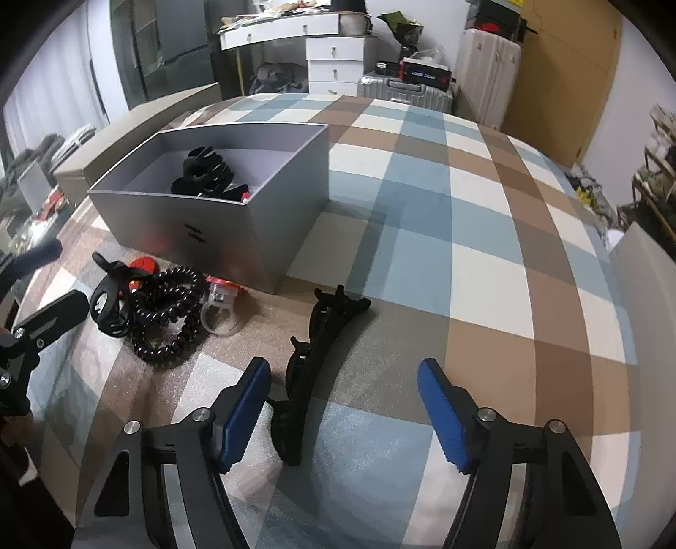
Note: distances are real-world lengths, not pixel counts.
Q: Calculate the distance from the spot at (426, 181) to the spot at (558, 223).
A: 0.162 meters or so.
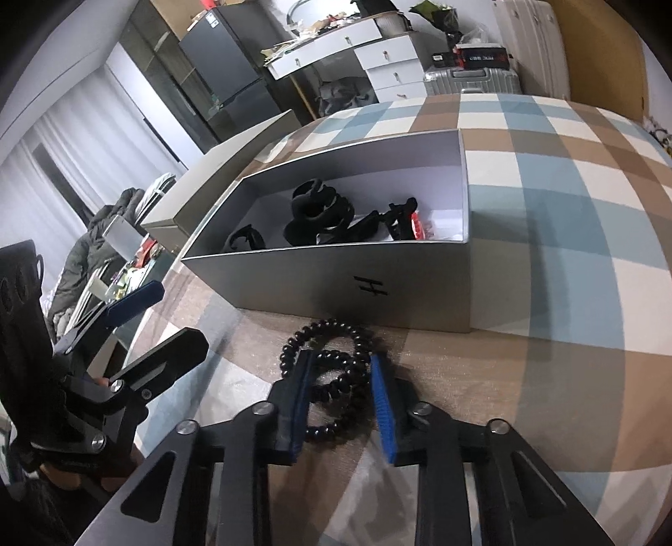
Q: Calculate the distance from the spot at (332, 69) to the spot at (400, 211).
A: 2.132 meters or so.
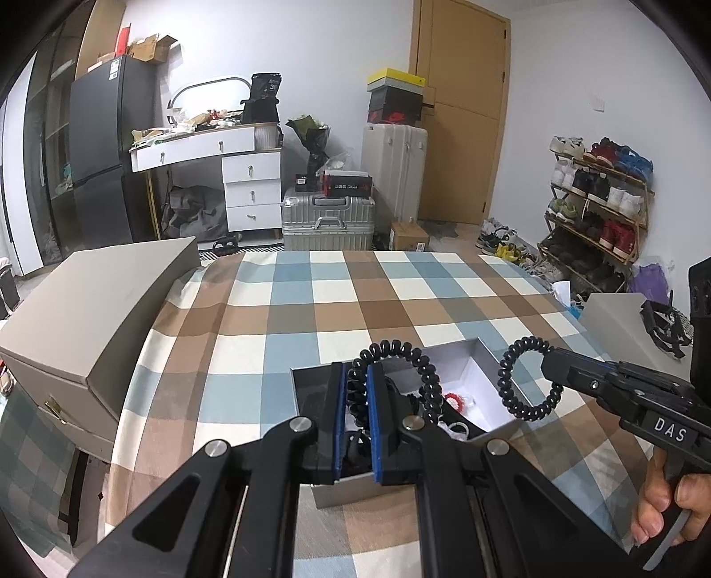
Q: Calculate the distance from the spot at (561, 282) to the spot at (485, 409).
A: 0.745 meters or so.
